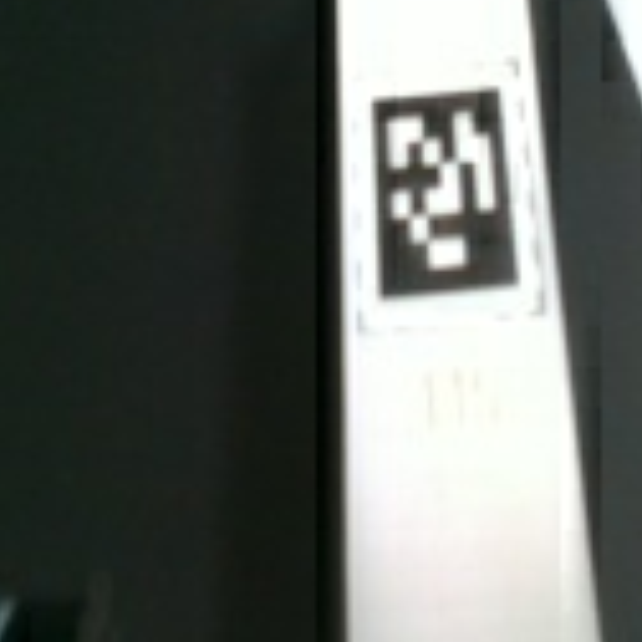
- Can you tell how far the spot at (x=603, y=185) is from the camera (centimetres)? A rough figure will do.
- About 15 cm
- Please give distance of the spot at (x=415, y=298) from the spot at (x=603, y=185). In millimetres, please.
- About 58 mm
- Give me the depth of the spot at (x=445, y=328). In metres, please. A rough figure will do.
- About 0.11 m
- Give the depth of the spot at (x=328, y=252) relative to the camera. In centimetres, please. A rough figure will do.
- About 15 cm
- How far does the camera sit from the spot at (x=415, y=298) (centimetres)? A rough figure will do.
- About 11 cm
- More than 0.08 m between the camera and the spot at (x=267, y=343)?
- Yes
